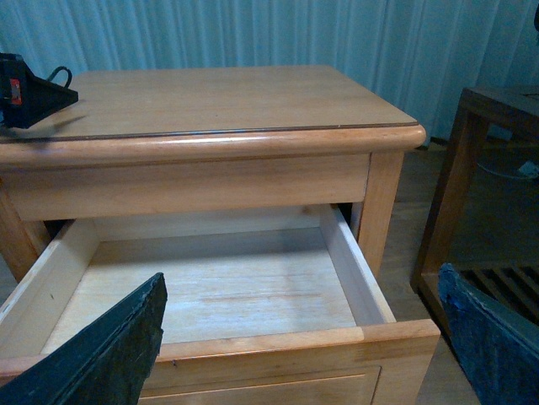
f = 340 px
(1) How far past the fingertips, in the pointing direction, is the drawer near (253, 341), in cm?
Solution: 8.1 centimeters
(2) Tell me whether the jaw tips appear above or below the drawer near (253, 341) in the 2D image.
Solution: above
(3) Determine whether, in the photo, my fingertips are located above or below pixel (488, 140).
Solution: below
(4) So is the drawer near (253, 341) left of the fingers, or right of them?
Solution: left
